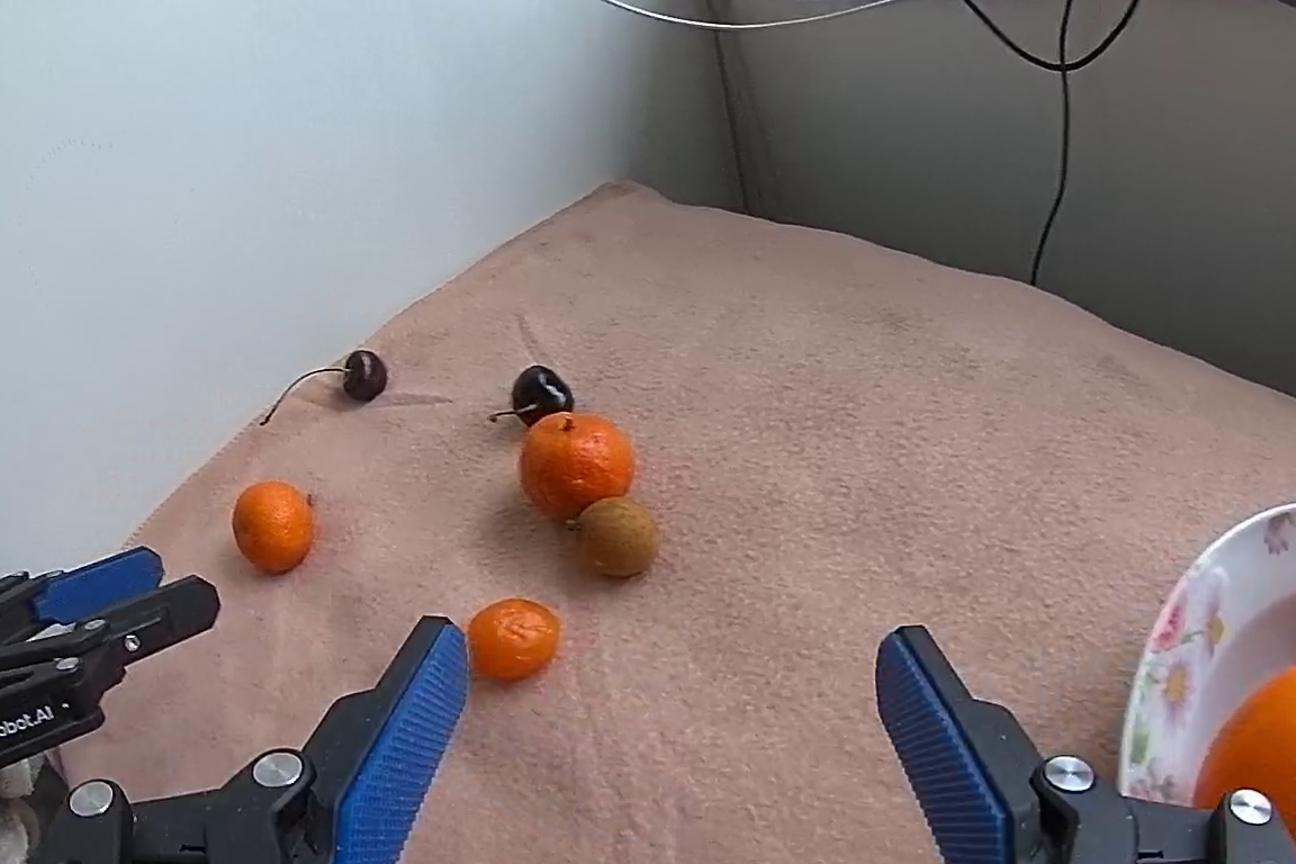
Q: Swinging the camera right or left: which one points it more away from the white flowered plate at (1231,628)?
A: left
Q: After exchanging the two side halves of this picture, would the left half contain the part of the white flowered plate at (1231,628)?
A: yes
